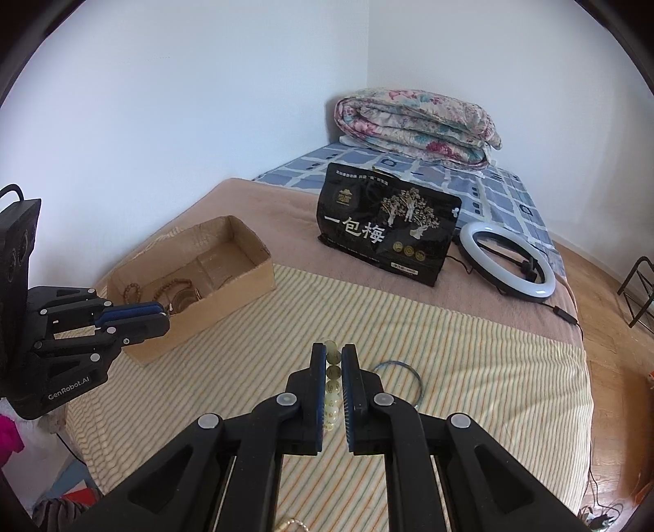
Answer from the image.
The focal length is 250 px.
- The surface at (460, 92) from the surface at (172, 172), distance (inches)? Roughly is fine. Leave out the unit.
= 58
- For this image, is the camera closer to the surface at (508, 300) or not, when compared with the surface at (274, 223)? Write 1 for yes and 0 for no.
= 1
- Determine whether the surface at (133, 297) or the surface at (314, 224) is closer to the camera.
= surface at (133, 297)
